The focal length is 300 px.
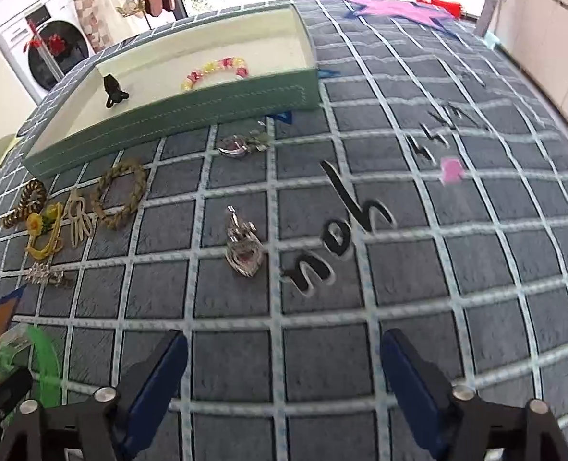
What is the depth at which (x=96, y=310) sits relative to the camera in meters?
0.142

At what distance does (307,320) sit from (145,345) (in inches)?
3.21

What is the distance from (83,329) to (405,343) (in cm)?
16.7

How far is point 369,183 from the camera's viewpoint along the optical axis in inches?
6.37

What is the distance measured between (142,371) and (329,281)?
3.53 inches

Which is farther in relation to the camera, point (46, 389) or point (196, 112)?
point (196, 112)

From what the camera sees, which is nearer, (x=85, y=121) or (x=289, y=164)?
(x=289, y=164)

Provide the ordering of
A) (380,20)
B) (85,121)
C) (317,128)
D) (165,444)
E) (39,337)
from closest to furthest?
(165,444)
(39,337)
(317,128)
(85,121)
(380,20)

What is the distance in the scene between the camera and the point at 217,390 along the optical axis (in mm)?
113

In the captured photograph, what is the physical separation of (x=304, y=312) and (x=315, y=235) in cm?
4.0

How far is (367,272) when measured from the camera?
0.134m

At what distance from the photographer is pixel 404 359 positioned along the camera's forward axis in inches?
3.25

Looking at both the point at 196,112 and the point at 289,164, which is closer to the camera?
the point at 289,164

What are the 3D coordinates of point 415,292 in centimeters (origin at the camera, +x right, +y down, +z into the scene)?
(6.1, 2.8, 12.5)

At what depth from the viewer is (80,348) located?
130mm

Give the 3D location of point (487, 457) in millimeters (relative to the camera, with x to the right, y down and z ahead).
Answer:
(93, 99, 78)

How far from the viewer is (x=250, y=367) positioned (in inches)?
4.64

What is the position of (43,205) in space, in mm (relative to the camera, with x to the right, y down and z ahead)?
(-221, -30, 206)

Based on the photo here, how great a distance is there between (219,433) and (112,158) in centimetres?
22.2

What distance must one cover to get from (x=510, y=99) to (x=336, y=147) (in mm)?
198

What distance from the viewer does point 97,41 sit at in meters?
1.338

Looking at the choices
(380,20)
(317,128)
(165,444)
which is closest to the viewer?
(165,444)

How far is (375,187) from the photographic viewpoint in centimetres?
15.9
